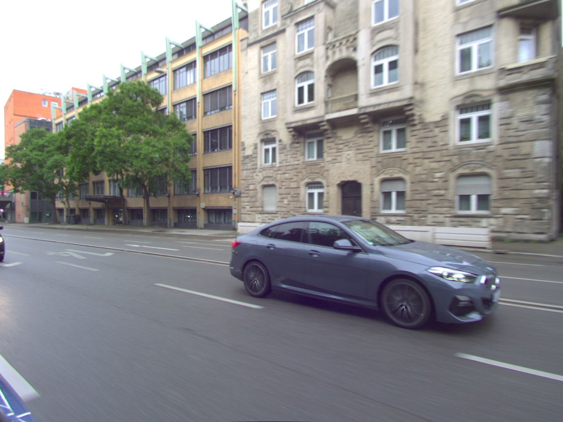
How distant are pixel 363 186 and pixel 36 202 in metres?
67.6

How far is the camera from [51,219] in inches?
2695

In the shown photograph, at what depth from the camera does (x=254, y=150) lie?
26315mm

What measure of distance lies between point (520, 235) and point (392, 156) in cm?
700

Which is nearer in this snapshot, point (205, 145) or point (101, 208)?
point (205, 145)

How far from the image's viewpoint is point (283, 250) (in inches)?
227

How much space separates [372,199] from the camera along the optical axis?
2030 centimetres

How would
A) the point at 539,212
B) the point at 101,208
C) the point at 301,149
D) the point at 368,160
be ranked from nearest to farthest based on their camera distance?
the point at 539,212, the point at 368,160, the point at 301,149, the point at 101,208

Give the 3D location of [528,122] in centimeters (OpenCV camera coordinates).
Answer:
(1081, -378, 1560)

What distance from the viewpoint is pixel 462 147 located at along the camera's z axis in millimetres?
17261

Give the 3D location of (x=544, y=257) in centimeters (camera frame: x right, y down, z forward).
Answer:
(918, 158, 1248)

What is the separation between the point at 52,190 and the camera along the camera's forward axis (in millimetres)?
57012

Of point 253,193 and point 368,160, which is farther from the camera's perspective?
point 253,193

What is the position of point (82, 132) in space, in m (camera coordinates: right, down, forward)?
(-21.78, -8.33, 37.85)

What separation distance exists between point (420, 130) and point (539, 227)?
6.91 m

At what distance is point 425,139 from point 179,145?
23.5 meters

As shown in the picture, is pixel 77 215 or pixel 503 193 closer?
pixel 503 193

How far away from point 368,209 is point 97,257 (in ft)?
46.6

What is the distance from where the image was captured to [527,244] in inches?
584

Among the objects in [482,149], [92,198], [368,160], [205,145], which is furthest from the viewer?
[92,198]

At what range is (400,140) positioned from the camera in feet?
65.2

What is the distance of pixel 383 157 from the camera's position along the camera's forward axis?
65.1 ft

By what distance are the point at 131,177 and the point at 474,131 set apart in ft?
94.1
